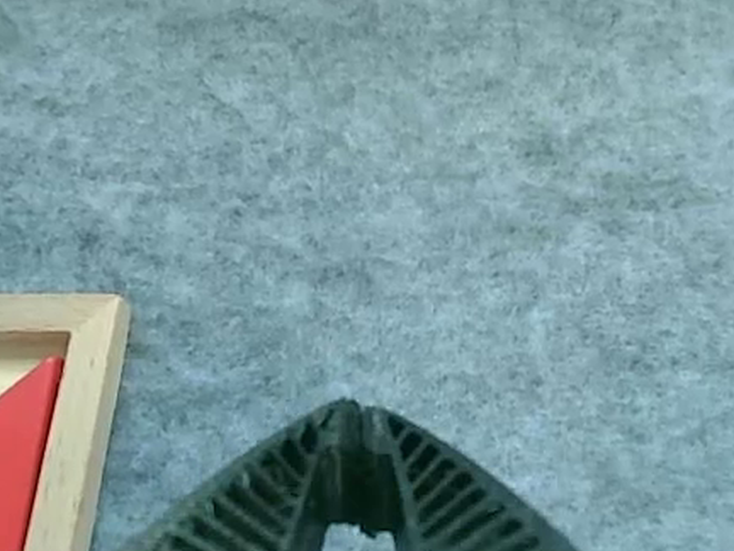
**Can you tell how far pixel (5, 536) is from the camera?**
About 156 mm.

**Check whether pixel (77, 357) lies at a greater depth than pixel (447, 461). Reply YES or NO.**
YES.

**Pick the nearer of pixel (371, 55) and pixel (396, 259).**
Pixel (396, 259).

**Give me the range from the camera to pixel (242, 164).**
About 202 mm.

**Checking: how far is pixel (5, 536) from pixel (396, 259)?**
About 101 mm.

